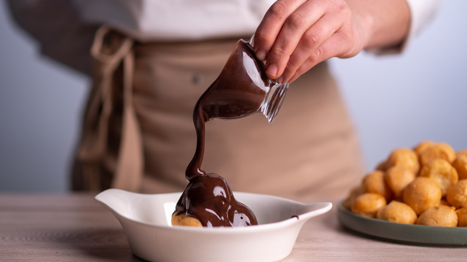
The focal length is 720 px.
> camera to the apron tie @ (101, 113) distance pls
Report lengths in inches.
42.3
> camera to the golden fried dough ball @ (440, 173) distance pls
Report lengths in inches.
29.8
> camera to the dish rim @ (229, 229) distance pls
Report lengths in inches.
24.3
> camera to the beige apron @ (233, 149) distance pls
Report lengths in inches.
41.7
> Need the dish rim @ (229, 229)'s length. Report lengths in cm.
20.7
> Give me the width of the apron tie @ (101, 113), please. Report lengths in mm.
74
